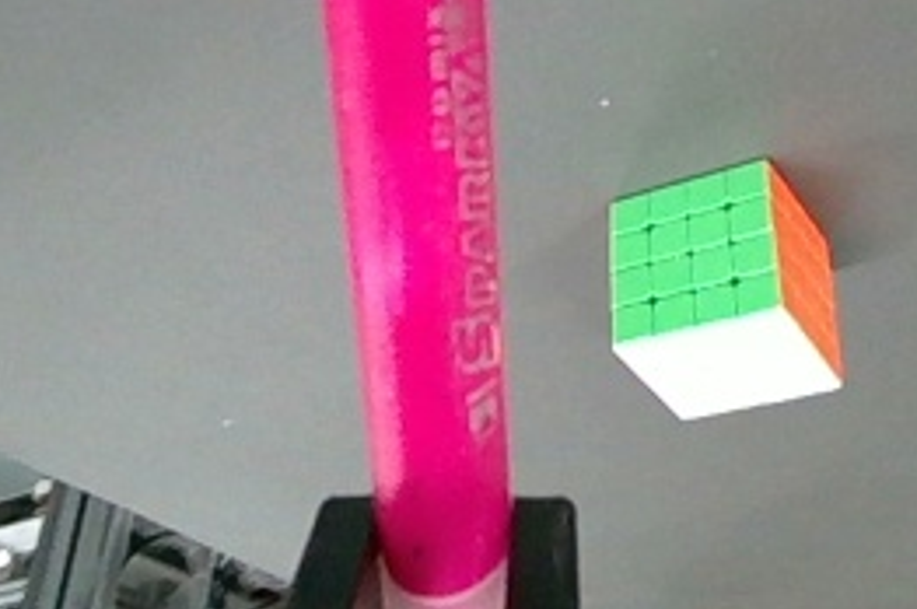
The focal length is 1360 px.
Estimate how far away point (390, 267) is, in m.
0.13
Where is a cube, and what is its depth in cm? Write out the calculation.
Pixel: (722, 281)
Edges: (699, 177), (741, 408)
Size in pixels = sqrt((741 - 699)^2 + (408 - 177)^2) = 235 px
True size ≈ 8.1 cm
Distance from the camera = focal length * true size / size in pixels = 1360 * 8.1 / 235 = 46.9 cm
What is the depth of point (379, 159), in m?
0.12
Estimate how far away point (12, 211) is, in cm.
50.1
